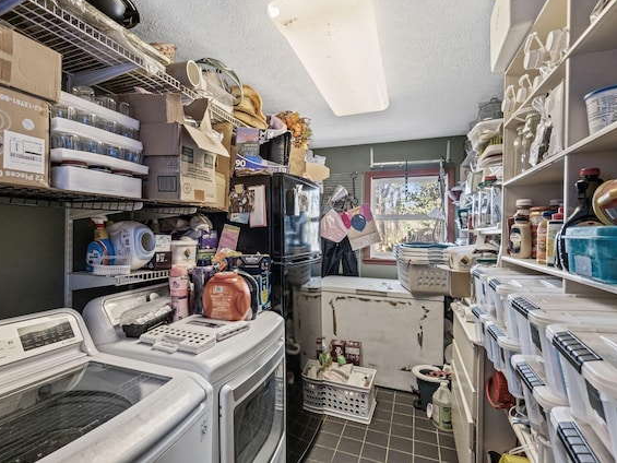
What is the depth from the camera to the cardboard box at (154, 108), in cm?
127.9
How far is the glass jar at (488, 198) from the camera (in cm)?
197.5
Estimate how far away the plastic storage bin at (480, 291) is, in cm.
146.5
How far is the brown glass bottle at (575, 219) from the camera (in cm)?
84.4
